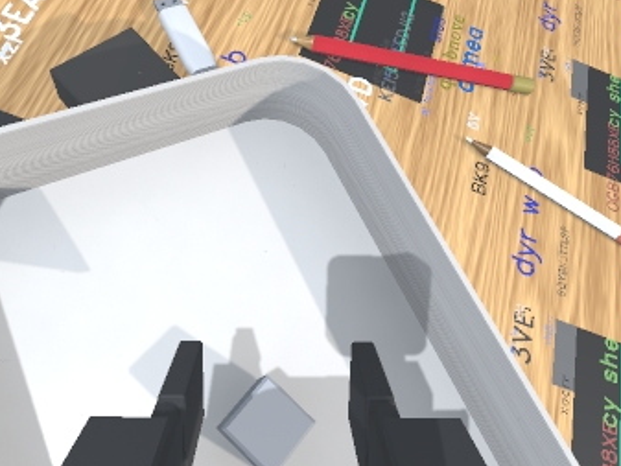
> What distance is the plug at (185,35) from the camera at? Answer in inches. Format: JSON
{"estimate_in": 9.8}
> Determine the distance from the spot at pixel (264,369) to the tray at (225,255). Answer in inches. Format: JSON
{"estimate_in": 2.0}
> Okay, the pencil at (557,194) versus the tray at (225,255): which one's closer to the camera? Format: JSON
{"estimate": "tray"}
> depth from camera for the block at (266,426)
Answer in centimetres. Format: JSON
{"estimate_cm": 18.0}
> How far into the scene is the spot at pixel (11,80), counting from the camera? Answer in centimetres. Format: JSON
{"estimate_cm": 22.6}
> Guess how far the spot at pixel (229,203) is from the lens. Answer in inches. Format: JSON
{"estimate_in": 9.1}
